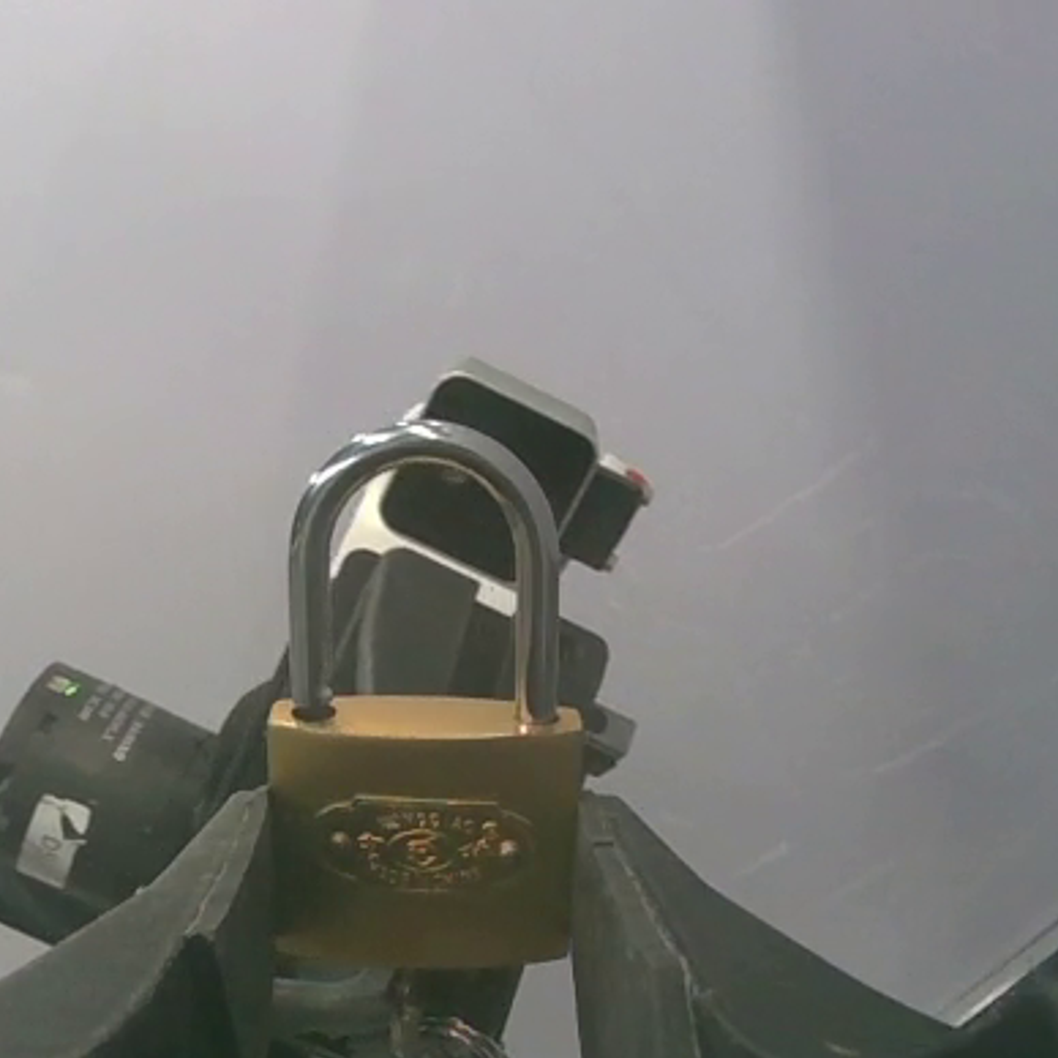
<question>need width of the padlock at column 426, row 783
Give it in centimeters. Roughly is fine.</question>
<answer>roughly 3 centimeters</answer>
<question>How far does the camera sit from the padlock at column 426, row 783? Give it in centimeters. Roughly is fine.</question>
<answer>roughly 13 centimeters</answer>
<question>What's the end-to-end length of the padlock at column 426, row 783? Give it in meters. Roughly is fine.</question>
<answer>roughly 0.06 meters</answer>
